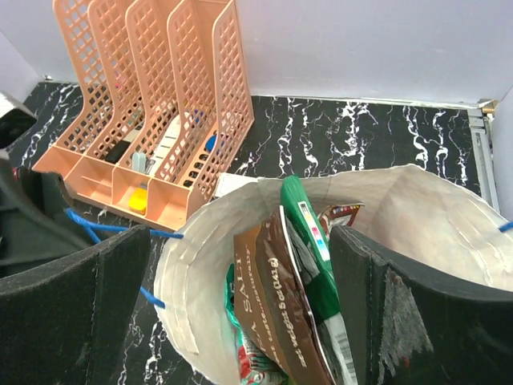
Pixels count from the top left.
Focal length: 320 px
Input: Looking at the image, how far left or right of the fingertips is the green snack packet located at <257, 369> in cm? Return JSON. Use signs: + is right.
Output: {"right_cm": 0.9}
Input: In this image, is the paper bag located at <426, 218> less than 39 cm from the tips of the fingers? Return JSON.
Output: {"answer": true}
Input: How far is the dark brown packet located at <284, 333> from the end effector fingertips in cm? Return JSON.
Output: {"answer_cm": 15.9}
